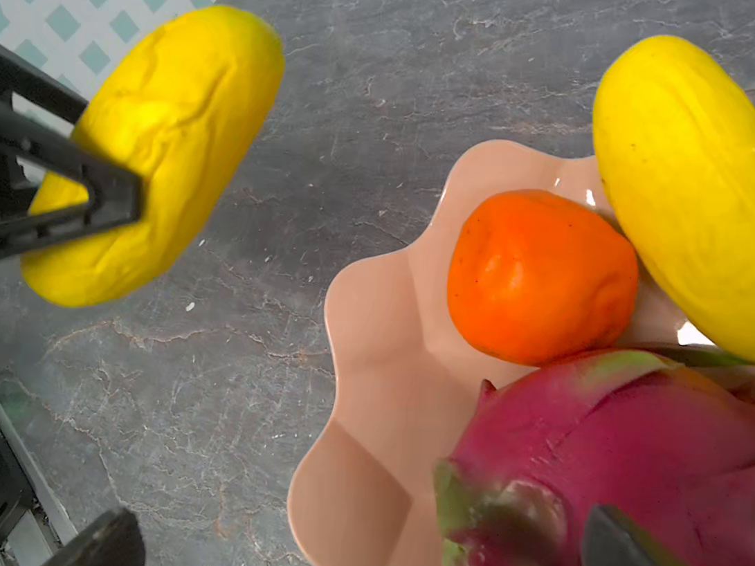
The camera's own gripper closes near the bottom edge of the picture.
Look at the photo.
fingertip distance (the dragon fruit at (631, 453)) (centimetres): 8.6
